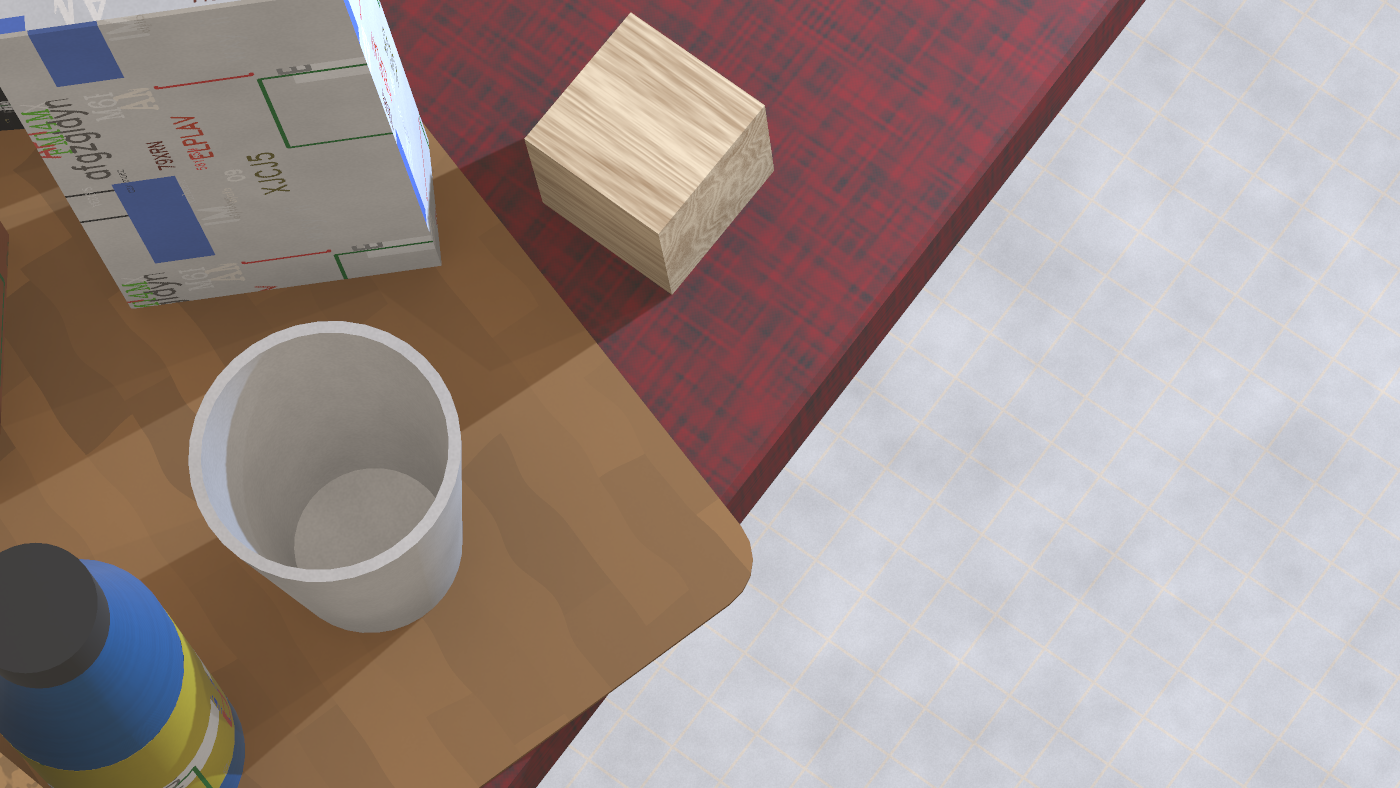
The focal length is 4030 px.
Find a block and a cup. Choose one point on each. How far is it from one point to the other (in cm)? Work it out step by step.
Block: pixel (651, 152), depth ≈ 101.6 cm
Cup: pixel (335, 472), depth ≈ 103.2 cm
Gap in the image plane ≈ 11.5 cm
Depth gap = 103.2 - 101.6 = 1.6 cm
Distance = √(gap in the image plane² + depth gap²) = √(11.5² + 1.6²) = 11.6 cm
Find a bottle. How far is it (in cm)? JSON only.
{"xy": [106, 681], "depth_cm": 90.8}
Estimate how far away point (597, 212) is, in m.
1.03
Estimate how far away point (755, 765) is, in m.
1.92
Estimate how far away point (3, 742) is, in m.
1.02
